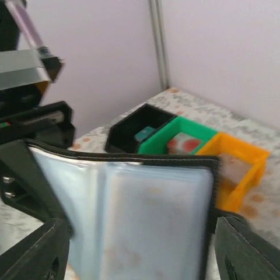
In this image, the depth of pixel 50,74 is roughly 15.8 cm.
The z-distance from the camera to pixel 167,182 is 13.6 cm.
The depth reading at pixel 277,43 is 55.0 cm.
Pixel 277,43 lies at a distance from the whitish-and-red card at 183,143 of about 30.4 cm.
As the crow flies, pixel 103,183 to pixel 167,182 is 3.7 cm.
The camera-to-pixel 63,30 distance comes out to 66.9 cm.
